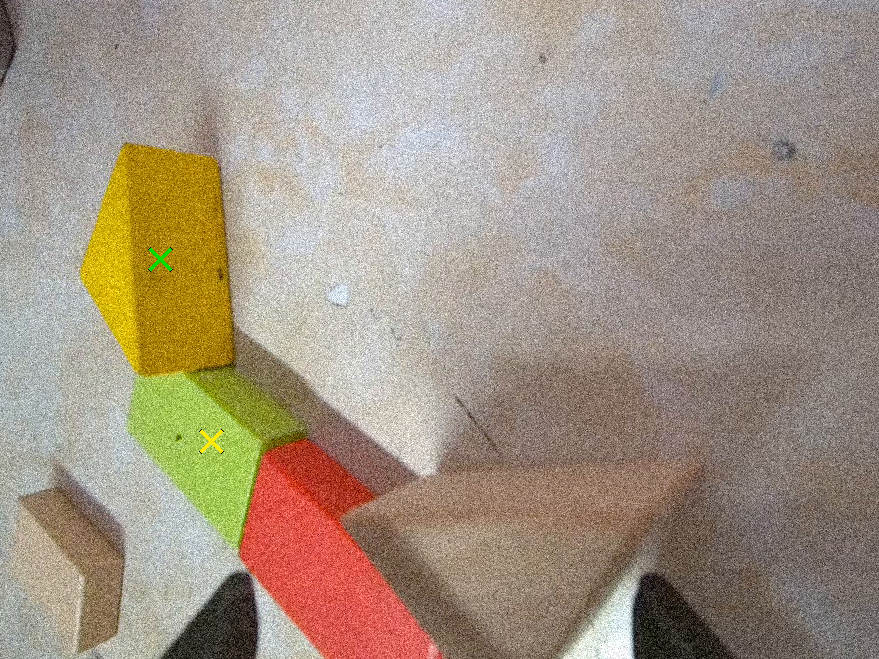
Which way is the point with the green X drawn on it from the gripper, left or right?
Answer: left
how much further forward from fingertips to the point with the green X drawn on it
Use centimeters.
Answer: roughly 8.2 cm
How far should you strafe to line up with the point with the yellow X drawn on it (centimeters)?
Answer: 5.9 cm left
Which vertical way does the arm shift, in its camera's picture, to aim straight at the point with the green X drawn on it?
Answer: up
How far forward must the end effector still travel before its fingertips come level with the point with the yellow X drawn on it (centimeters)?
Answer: roughly 5.8 cm
